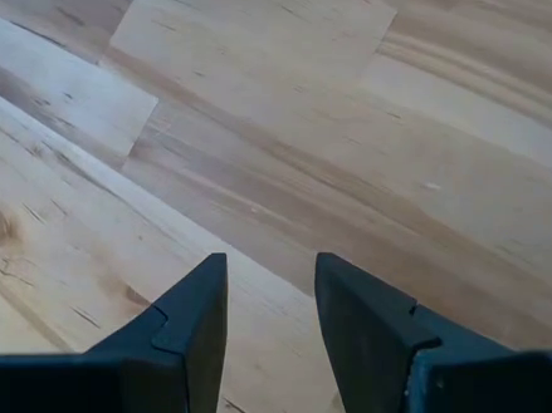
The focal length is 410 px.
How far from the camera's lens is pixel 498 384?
45 millimetres

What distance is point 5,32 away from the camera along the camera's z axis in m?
0.247

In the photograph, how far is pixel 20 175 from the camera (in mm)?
225

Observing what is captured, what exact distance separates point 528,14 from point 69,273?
0.786 feet

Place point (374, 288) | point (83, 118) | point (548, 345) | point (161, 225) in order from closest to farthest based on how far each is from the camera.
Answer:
point (374, 288) < point (548, 345) < point (161, 225) < point (83, 118)

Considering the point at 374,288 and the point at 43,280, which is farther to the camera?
the point at 43,280

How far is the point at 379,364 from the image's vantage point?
0.236 feet

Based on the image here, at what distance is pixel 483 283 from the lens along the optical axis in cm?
15.9

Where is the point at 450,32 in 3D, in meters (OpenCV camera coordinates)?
(0.072, -0.073, 0.176)

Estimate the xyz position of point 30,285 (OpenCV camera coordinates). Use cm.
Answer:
(-13.5, 4.4, 21.2)

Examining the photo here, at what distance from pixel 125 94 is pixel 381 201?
14.4 cm

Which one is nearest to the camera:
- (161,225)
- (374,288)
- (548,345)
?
(374,288)

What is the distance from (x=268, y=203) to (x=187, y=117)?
0.204ft

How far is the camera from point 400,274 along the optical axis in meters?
0.167

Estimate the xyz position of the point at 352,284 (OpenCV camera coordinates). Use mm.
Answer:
(16, 16, 87)

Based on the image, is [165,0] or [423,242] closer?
[423,242]

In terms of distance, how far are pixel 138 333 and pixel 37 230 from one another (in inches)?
7.52

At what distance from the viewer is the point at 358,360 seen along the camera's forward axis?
80mm

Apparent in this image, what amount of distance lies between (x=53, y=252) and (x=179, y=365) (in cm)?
19.1

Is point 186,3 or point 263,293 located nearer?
point 263,293

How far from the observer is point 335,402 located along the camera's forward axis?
16.6cm

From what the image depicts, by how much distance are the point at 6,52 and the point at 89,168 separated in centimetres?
11.0

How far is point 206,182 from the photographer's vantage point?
19.4cm
